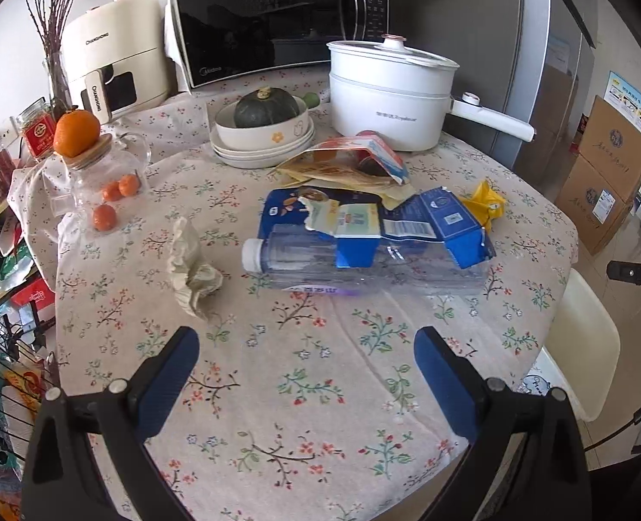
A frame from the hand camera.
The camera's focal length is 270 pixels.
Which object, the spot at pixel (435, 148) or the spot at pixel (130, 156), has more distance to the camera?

The spot at pixel (435, 148).

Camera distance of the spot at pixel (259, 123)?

32.8 centimeters.

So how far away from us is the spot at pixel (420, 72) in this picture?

28.9 centimeters.

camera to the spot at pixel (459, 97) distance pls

38.9 centimeters.

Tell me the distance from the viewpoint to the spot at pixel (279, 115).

33.1 centimeters.

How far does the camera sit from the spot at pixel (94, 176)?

25.7 centimeters.

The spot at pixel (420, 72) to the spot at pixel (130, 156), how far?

45.7 centimeters.

